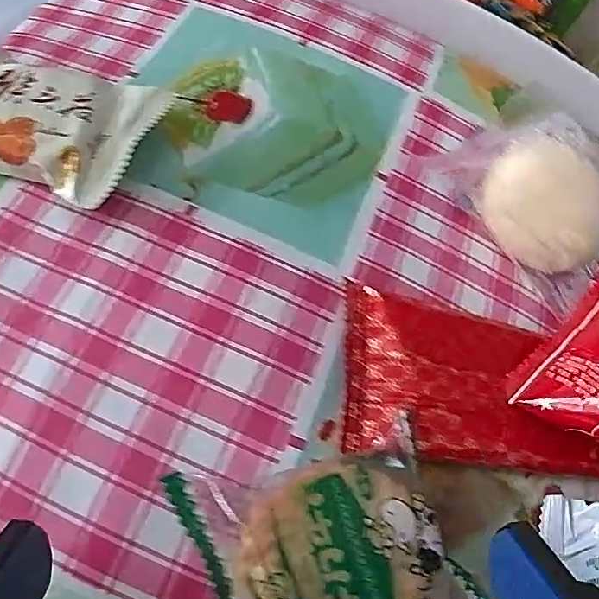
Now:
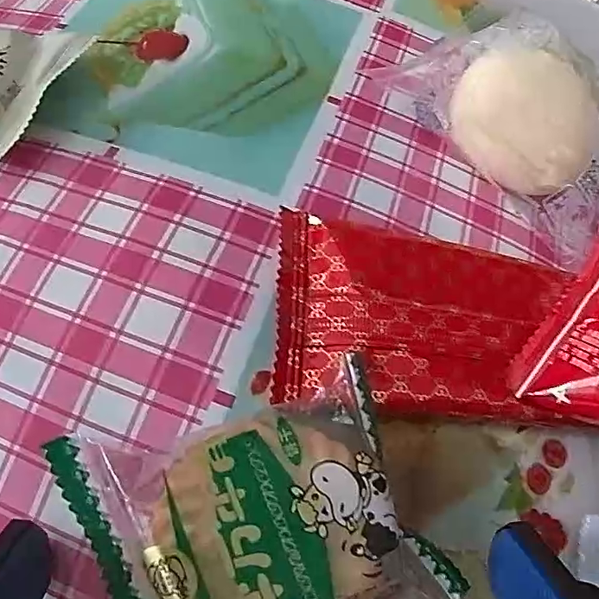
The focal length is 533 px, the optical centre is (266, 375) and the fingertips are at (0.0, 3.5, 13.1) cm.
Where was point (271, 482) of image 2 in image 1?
[349, 514]
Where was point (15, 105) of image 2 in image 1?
[102, 154]
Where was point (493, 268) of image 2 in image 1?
[511, 339]
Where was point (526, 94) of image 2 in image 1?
[549, 188]
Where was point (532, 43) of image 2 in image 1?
[557, 140]
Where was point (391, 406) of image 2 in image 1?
[431, 454]
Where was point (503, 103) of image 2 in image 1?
[528, 193]
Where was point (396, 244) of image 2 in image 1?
[437, 317]
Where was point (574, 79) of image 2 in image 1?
[591, 175]
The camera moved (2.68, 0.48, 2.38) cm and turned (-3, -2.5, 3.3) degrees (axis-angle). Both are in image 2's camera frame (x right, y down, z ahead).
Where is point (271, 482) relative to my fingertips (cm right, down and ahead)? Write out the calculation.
Match in image 1: (349, 514)
Lens distortion: small
With the camera's turn undone = (349, 514) rotated by (3, 2.5, -3.3) degrees = (379, 480)
Parallax in x = 379 − 271 = 108 px
Pixels from centre = 379 − 266 = 113 px
Depth = (focal length × move right − pixels from centre × move ahead) / parallax = (533 × 2.68 − 113 × 2.38) / 108 = (1428.44 − 268.94) / 108 = 1159.5 / 108 = 10.7 cm
Right of the camera = (x − centre x) × depth / focal length = (271 − 266) × 10.7 / 533 = 0.1 cm
Down from the camera = (y − centre y) × depth / focal length = (482 − 375) × 10.7 / 533 = 2.1 cm
Offset = (right, down, depth) − fingertips = (0.1, 2.1, 10.7) − (0.0, 3.5, 13.1) = (0.1, -1.4, -2.4) cm
Between the fingers? no
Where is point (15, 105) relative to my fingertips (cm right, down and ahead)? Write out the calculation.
Match in image 1: (102, 154)
Lens distortion: too large to triangulate
Estimated depth ≈ 14.1 cm
Right of the camera ≈ -8.1 cm
Down from the camera ≈ -8.7 cm
Offset = (right, down, depth) − fingertips = (-8.1, -8.7, 14.1) − (0.0, 3.5, 13.1) = (-8.1, -12.2, 1.0) cm
Between the fingers? no
